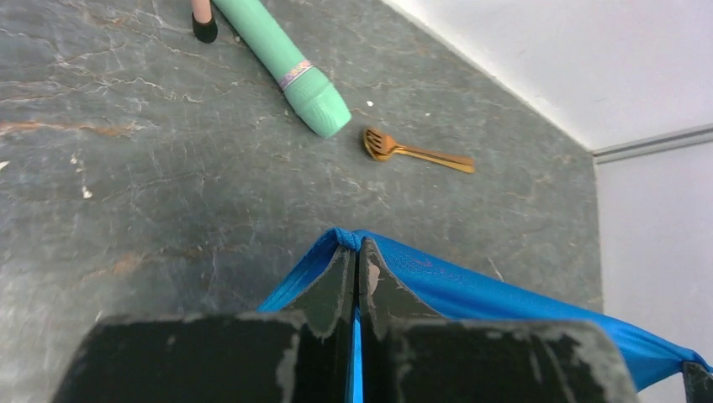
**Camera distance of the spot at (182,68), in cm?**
30.4 cm

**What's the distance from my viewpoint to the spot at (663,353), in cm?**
36.7 cm

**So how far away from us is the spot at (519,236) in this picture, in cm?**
57.8 cm

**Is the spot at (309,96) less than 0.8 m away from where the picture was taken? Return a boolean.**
true

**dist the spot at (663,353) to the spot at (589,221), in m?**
0.433 m

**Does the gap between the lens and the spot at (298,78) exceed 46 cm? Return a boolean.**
false

